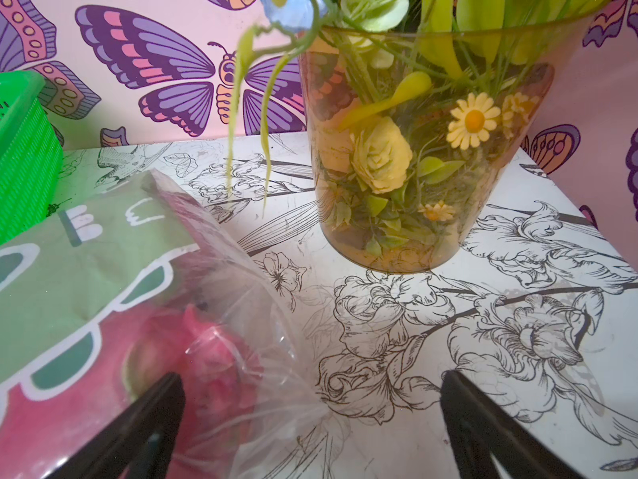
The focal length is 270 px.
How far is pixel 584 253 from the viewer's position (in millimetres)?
236

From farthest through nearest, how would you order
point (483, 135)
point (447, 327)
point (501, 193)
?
point (501, 193)
point (447, 327)
point (483, 135)

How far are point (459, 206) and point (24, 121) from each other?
0.423m

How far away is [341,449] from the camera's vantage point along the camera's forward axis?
0.159 meters

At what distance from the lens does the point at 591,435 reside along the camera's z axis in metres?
0.159

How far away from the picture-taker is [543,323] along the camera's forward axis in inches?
7.88

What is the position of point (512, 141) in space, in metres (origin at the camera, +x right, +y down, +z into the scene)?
(0.111, -0.052, 0.157)

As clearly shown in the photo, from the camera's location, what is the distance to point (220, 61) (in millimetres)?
362

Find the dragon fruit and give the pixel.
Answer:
(203, 356)

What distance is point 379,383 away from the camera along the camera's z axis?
0.591 ft

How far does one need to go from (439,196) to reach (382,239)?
5.1 cm

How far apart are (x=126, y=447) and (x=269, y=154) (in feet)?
1.092

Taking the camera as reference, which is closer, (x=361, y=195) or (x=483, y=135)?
(x=483, y=135)

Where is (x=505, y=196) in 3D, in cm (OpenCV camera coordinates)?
(19.4, -4.2, 28.6)

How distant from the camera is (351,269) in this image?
0.239 metres

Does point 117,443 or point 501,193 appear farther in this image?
point 501,193

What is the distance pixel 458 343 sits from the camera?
0.194 meters

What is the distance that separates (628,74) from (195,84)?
48.7cm
